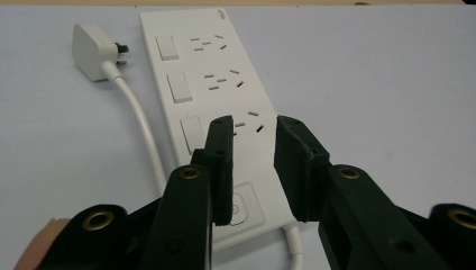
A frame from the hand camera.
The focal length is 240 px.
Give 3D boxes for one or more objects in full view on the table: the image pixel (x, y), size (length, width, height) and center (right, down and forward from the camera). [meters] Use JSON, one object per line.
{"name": "white power plug", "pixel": [91, 47], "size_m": [0.045, 0.029, 0.037], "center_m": [-0.115, -0.063, 0.198]}

